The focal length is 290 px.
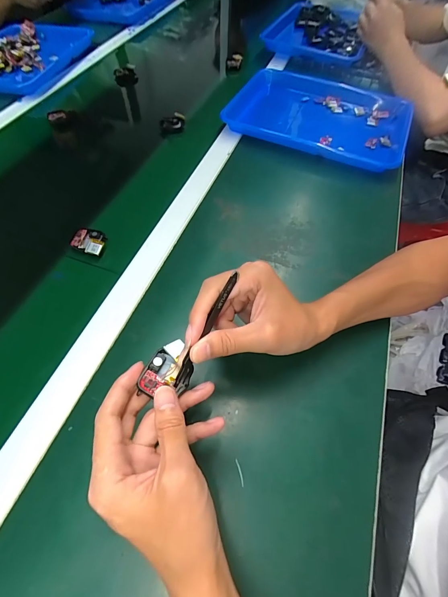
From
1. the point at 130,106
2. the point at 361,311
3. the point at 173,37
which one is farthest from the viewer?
the point at 130,106

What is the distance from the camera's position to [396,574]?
1.047 feet

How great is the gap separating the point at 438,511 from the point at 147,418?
0.348 metres

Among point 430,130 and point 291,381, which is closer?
point 291,381

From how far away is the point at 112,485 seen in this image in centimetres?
18.8

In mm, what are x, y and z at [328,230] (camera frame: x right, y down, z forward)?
(162, -106, 455)

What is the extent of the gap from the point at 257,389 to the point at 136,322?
0.160 m

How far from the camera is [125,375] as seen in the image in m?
0.236

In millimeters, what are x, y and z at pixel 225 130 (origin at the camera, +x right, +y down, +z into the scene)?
(3, -316, 553)

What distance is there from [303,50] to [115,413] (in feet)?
2.856

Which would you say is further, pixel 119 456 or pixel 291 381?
pixel 291 381

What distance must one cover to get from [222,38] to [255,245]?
1341 millimetres

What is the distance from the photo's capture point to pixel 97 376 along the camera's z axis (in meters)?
0.314

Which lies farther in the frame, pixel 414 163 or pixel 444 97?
pixel 414 163

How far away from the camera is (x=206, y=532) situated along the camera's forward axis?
185 mm

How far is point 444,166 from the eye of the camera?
29.60 inches

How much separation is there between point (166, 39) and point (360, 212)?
1.118 meters

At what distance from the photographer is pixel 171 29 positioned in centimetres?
102.7

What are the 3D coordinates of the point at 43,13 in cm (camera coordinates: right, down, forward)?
(-54.3, -85.6, 88.4)

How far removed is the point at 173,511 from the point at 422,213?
91.0 cm

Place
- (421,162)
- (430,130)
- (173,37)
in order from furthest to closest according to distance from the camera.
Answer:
1. (173,37)
2. (421,162)
3. (430,130)

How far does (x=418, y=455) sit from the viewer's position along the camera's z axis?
0.367 m

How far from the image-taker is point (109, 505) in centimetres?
18.4
